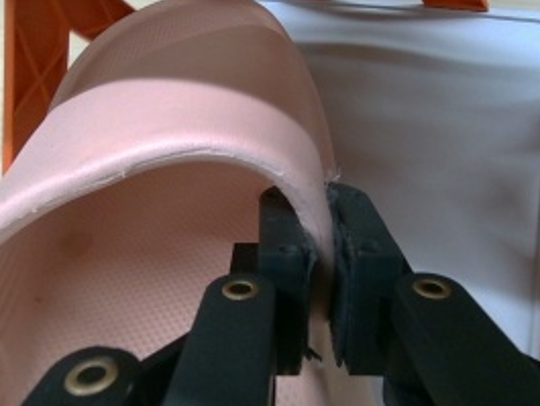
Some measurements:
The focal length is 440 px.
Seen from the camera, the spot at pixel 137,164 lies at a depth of 7.7 cm.
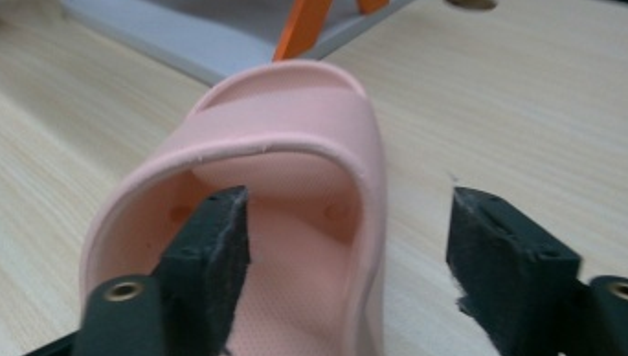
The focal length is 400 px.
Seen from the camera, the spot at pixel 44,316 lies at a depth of 15.3 cm.
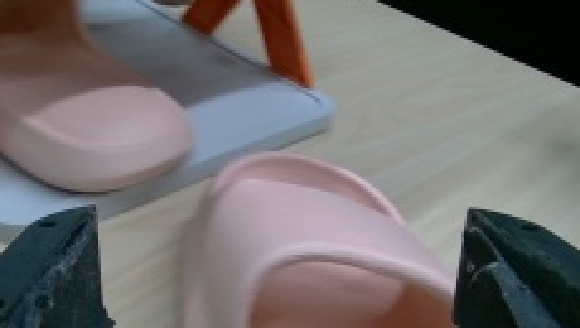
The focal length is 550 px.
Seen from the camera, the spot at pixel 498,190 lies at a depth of 36.1 cm.
